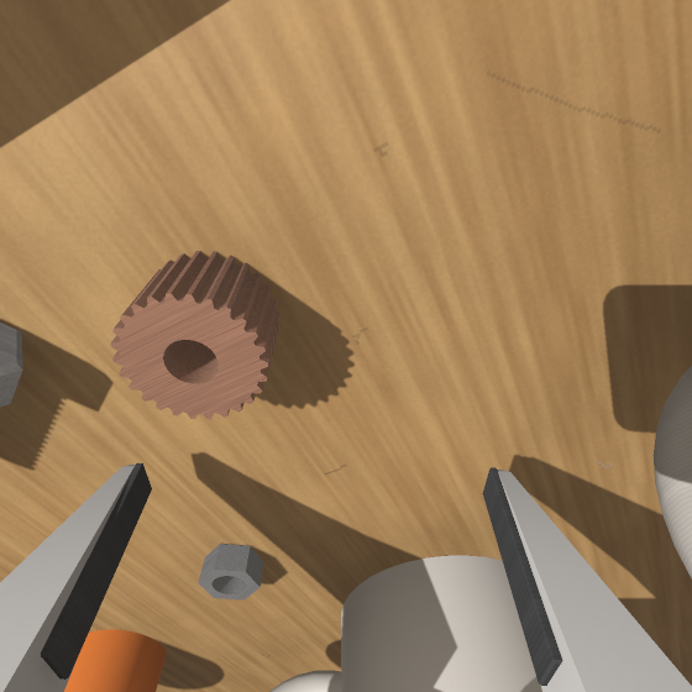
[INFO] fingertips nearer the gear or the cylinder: gear
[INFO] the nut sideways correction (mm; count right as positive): -26
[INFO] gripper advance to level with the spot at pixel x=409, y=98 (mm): 13
